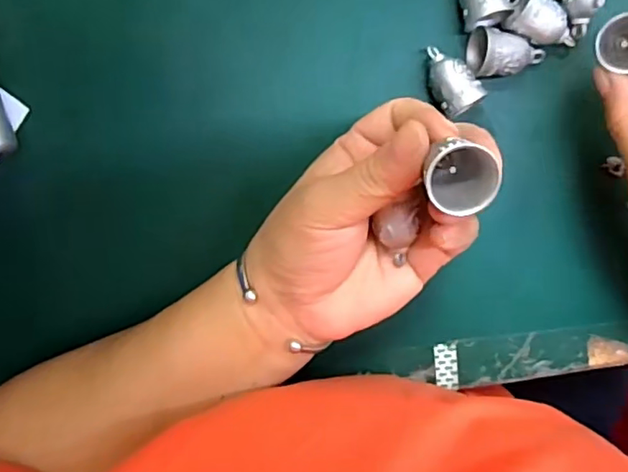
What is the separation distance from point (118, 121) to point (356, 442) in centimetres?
20.9

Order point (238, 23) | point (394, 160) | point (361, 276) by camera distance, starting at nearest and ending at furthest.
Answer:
1. point (394, 160)
2. point (361, 276)
3. point (238, 23)

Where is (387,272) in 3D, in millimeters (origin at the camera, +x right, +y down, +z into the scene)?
(32, 16, 253)

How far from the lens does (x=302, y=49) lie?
0.307 metres

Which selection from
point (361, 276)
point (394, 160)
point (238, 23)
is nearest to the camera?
point (394, 160)

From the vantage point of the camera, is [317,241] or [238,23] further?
[238,23]

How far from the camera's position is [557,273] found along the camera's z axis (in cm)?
32.4

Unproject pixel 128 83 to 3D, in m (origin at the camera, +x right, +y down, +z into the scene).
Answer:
(-0.101, -0.083, 0.312)

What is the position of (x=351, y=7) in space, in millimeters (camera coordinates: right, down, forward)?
(20, -120, 302)

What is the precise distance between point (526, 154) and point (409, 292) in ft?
0.383

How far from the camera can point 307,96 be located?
0.310m

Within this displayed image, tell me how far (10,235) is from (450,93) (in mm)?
249

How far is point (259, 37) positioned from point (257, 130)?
1.92 inches

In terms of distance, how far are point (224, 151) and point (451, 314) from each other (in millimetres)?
156

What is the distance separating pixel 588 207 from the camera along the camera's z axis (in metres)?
0.323

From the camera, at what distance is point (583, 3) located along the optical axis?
0.952ft

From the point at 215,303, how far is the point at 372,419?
0.086 meters

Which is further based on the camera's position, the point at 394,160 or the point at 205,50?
the point at 205,50

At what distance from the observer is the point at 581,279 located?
32.6 centimetres

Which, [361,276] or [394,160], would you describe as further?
[361,276]

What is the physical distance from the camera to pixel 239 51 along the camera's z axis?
30.8cm

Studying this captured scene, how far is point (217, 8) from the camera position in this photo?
305 millimetres

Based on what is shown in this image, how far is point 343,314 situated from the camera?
0.250 m
